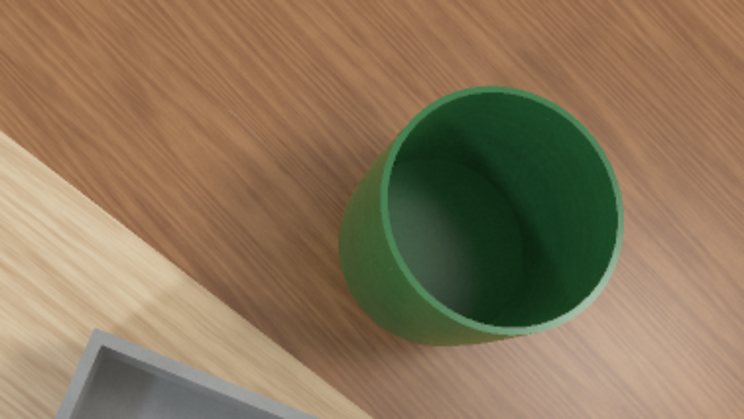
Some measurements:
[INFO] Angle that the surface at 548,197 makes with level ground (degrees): 88
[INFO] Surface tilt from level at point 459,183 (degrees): 0
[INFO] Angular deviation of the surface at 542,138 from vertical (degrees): 1
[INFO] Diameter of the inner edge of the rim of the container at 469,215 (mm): 103
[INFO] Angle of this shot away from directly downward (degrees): 19
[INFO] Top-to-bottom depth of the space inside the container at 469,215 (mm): 95
